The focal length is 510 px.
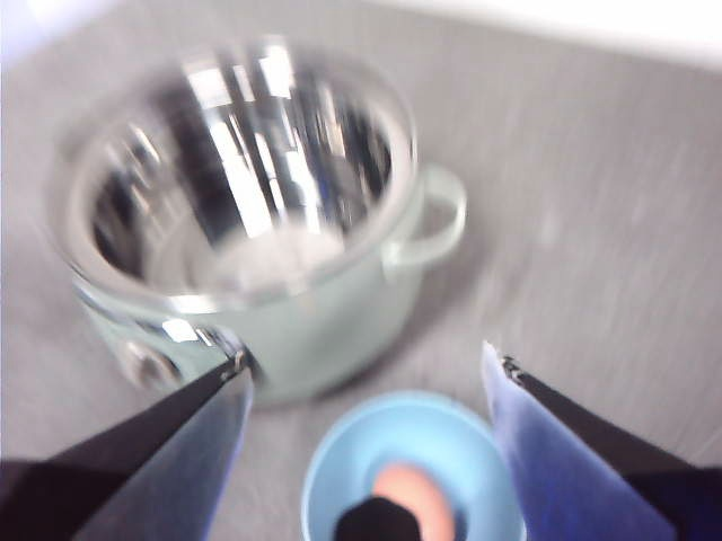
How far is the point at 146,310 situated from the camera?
10.97 inches

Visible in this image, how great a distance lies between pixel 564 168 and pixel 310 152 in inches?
10.33

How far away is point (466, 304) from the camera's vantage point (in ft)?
1.379

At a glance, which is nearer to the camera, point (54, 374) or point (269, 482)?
point (269, 482)

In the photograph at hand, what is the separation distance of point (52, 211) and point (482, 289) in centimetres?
31.7

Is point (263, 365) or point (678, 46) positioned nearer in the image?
point (263, 365)

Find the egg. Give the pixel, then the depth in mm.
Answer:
[413, 496], 296 mm

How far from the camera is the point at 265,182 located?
440mm

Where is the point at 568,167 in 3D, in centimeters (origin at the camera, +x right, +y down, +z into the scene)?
(19.9, -10.2, 51.4)

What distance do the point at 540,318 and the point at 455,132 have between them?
0.822 feet

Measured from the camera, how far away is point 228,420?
11.1 centimetres

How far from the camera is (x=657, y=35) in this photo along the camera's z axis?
0.620 meters

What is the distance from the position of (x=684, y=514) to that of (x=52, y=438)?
0.417m

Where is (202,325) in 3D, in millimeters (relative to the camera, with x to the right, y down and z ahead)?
(-92, 31, 278)

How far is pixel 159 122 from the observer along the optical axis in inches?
15.08

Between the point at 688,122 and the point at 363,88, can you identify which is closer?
the point at 363,88

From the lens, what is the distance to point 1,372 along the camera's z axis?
0.407 meters

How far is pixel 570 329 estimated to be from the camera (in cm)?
39.8
